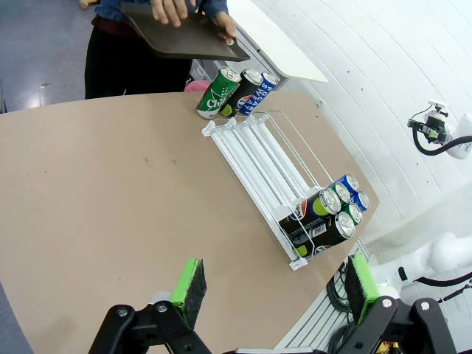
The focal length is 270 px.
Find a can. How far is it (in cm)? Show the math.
Pixel: (225, 84)
Endpoints: (208, 87), (226, 99)
Apparent span = √((226 − 208)² + (99 − 87)²) = 22 px
Physical span ≈ 4.9 cm
Depth = focal length × physical span / apparent span = 270 × 4.9 / 22 = 60.1 cm
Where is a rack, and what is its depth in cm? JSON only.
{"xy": [271, 169], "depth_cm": 66.7}
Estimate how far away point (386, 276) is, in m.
0.850
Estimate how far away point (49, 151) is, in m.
0.367
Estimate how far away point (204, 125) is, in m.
0.621
